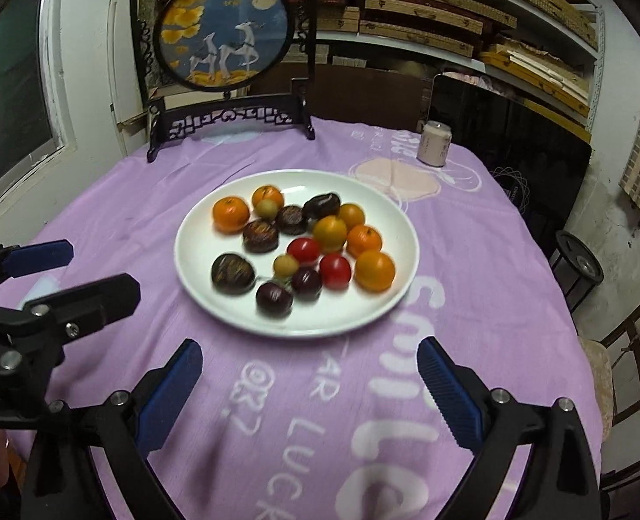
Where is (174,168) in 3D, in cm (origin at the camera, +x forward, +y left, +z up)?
(42.4, 26.8, 17.1)

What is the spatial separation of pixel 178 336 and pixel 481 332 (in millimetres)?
287

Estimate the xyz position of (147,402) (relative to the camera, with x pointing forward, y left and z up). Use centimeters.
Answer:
(6.2, 5.3, -4.4)

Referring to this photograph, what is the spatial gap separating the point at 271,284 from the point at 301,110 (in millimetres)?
505

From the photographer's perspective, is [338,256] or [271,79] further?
[271,79]

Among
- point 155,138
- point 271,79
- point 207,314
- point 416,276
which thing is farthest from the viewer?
point 271,79

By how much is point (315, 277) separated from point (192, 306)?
120 mm

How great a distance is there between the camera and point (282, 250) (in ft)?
0.938

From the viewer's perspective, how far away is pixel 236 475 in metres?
0.133

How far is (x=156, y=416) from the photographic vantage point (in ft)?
0.209

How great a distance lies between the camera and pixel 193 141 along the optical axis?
1.771 feet

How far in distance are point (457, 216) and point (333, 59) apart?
43.50 inches

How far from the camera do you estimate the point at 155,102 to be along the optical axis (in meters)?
0.448

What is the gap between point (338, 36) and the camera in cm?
90.2

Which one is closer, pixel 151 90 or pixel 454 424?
pixel 454 424

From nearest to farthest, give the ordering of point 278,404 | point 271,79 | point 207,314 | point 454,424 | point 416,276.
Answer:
point 454,424 < point 278,404 < point 207,314 < point 416,276 < point 271,79

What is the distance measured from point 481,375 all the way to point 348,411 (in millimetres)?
124

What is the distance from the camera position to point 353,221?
0.288m

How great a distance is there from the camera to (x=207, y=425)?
158 millimetres

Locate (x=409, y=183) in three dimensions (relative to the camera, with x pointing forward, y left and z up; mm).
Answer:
(425, -152, 129)

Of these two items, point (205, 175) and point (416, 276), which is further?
point (205, 175)

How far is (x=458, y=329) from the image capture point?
22.8 centimetres

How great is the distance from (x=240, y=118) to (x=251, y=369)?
1.873 feet
